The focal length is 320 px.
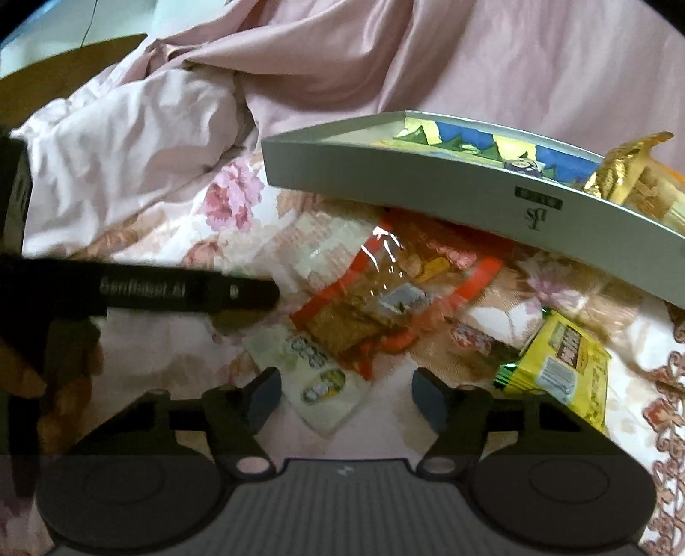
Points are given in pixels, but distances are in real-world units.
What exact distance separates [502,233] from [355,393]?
0.111 metres

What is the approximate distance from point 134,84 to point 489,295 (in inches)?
17.64

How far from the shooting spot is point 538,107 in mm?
339

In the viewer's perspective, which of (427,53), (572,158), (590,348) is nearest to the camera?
(590,348)

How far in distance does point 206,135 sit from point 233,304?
1.079 feet

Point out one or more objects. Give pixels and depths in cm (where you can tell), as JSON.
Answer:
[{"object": "grey box tray", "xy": [428, 201], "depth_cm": 15.7}, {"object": "gold-wrapped snack", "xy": [629, 171]}, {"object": "yellow packet", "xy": [561, 364], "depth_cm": 11.9}, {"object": "small white-and-green packet", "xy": [317, 377], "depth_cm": 16.7}, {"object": "blue-and-yellow packet", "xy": [463, 139], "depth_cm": 33.0}]

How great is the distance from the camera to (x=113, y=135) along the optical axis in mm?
250

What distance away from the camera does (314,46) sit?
1.017 feet

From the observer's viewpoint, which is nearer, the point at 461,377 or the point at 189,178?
the point at 461,377

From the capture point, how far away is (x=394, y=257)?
0.193m

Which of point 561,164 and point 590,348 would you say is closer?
point 590,348

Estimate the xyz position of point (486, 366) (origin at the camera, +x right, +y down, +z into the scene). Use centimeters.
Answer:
(7.8, 3.9, 16.3)

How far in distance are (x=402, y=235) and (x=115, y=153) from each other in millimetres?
327

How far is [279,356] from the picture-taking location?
0.180 meters

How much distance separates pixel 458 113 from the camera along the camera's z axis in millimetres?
420

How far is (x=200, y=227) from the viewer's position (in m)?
0.293

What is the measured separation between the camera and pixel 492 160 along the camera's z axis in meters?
0.286

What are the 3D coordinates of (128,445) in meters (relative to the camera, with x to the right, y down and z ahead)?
(-0.049, 0.033, 0.053)
